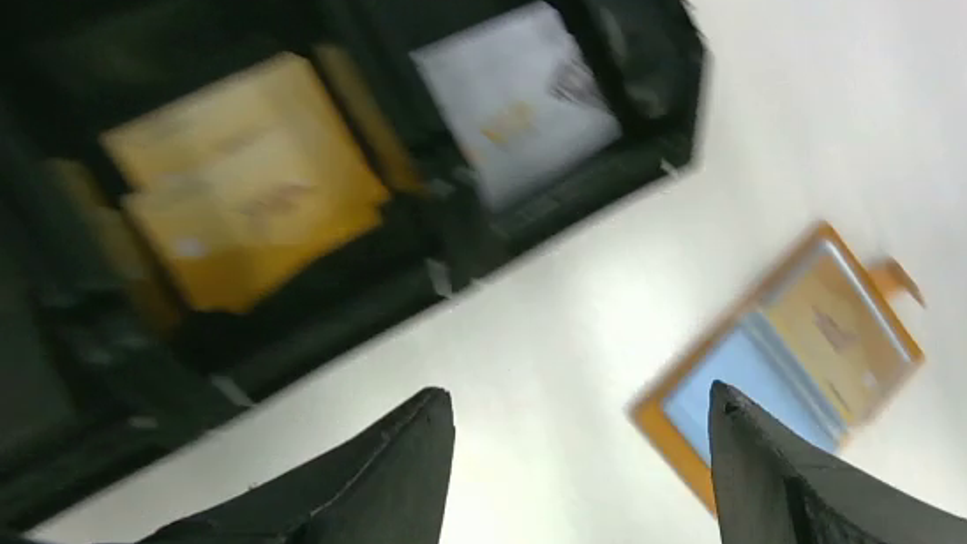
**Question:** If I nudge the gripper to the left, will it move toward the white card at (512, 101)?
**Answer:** Yes.

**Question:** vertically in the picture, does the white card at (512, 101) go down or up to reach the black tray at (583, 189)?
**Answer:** Down.

